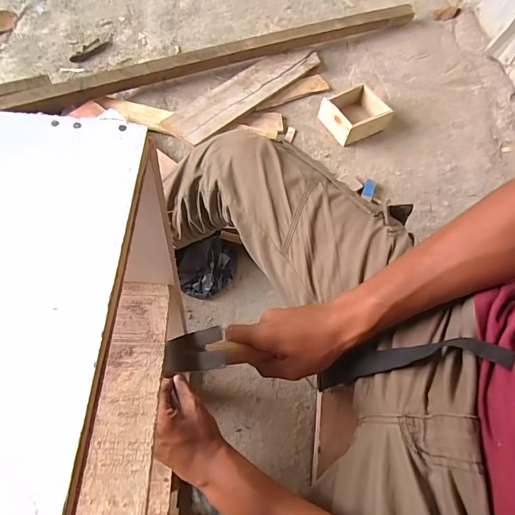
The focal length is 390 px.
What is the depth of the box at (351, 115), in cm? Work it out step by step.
Edges: (324, 126), (384, 102)
Actual span ≈ 16.9 cm
Span in pixels = √((384 − 324)² + (126 − 102)²) = 65 px
Depth = focal length × actual span / span in pixels = 390 × 16.9 / 65 = 101.4 cm
